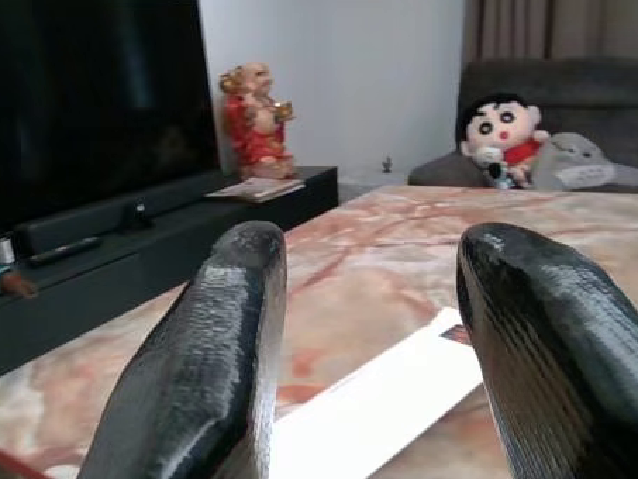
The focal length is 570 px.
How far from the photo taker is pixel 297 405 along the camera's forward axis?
0.420 m

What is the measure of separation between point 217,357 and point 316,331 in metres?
0.479

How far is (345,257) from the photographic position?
2.409 ft

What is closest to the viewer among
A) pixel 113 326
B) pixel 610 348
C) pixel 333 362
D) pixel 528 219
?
pixel 610 348

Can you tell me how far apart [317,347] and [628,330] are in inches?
17.70

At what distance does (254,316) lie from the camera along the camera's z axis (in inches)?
2.47

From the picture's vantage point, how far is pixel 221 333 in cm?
6.0

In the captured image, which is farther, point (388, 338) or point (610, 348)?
point (388, 338)

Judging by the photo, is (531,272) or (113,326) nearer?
(531,272)

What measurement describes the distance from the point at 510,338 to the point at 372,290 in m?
0.544

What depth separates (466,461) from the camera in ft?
1.146

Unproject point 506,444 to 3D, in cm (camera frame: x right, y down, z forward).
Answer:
(2.8, 3.1, 8.6)

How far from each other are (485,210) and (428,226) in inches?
4.51

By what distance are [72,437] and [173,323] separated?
1.301ft

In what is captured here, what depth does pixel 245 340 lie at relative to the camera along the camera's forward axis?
0.060 meters

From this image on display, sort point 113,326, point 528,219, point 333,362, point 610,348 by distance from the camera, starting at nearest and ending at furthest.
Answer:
1. point 610,348
2. point 333,362
3. point 113,326
4. point 528,219

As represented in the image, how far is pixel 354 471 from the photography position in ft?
0.966

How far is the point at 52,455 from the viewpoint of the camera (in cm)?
38.0

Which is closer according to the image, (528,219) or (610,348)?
(610,348)

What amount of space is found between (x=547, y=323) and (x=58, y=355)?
0.545m

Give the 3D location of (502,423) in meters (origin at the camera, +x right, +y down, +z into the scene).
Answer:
(0.027, 0.028, 0.086)

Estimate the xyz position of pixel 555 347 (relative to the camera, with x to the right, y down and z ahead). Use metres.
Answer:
(0.026, 0.012, 0.065)

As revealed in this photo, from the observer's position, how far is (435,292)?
0.602 meters
